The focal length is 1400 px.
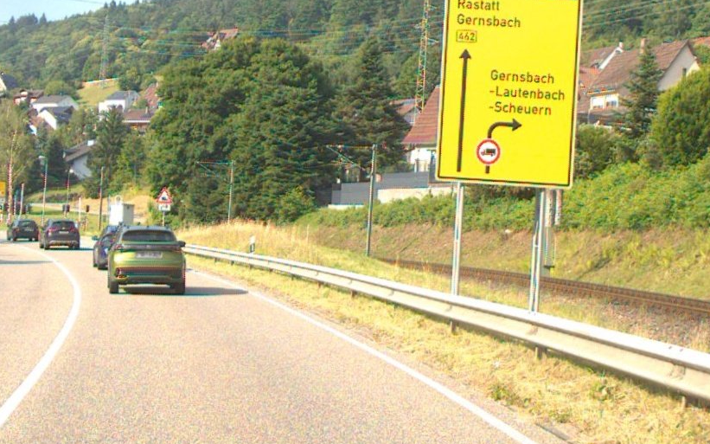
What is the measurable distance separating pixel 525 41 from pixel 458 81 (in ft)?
3.69

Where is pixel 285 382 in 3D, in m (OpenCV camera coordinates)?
(-0.70, 1.53, 13.98)

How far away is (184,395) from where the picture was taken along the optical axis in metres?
12.7

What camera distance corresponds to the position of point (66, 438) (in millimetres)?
10137

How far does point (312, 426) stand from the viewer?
11.0 m

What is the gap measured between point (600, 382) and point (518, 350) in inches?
126

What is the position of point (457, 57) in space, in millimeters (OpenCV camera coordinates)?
(1510, -2312, 20740)

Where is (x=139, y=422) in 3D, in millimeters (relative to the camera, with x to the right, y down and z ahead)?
(-1717, 1526, 11054)

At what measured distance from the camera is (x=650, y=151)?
73.9 meters

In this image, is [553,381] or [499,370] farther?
[499,370]

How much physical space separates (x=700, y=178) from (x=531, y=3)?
45776 mm

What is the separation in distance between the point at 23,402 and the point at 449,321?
8065 mm

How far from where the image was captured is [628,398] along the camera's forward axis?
10.9m

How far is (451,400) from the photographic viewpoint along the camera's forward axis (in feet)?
41.5

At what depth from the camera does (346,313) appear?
23386 millimetres

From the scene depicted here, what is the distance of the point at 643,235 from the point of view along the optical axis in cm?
6375

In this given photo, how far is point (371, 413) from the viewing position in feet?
38.5

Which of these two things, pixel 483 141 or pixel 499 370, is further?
pixel 483 141

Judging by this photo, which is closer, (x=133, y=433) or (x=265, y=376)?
(x=133, y=433)

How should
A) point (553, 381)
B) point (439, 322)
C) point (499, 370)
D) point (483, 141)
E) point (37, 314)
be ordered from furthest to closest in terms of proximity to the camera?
point (37, 314), point (483, 141), point (439, 322), point (499, 370), point (553, 381)

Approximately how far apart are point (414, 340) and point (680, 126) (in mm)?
53002

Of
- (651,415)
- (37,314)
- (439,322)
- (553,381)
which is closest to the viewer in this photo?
(651,415)

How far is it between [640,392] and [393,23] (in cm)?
1085
